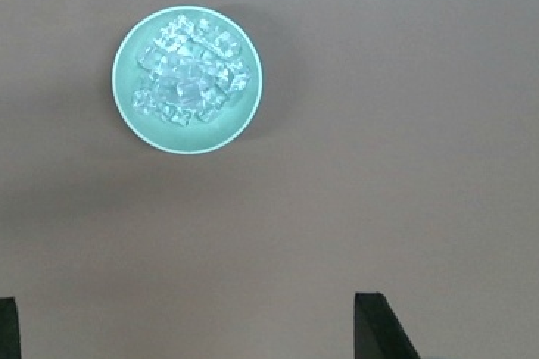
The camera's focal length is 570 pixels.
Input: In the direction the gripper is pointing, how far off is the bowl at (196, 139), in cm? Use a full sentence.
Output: Only counting the approach direction, the bowl at (196, 139) is forward of the fingertip plane by 37.4 cm.
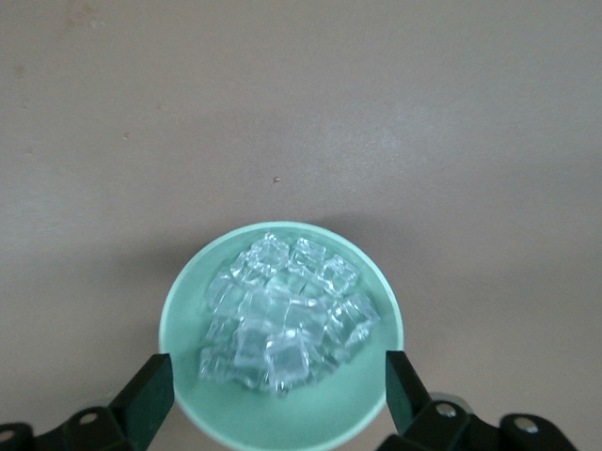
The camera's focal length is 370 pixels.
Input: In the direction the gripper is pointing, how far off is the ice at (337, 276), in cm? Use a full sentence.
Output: Only counting the approach direction, the ice at (337, 276) is forward of the fingertip plane by 5.4 cm.
